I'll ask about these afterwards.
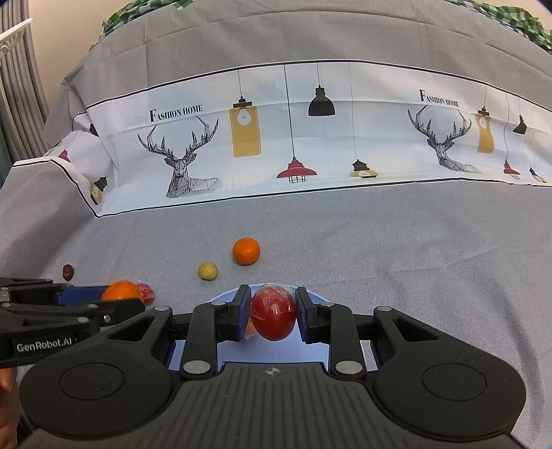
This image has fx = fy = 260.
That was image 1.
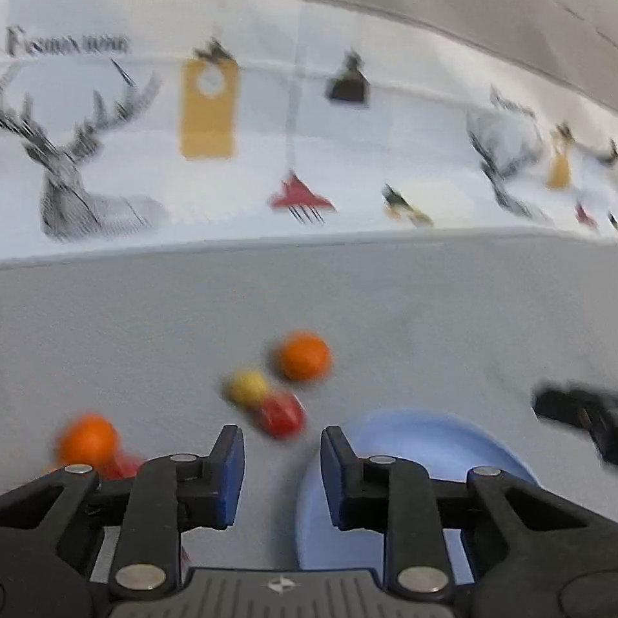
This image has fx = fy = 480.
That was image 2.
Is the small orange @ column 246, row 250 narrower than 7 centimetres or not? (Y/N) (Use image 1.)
Y.
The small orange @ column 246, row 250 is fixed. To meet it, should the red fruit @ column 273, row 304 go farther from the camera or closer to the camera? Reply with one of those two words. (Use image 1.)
Farther.
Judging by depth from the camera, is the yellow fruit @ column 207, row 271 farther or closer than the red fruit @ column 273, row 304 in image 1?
Farther.
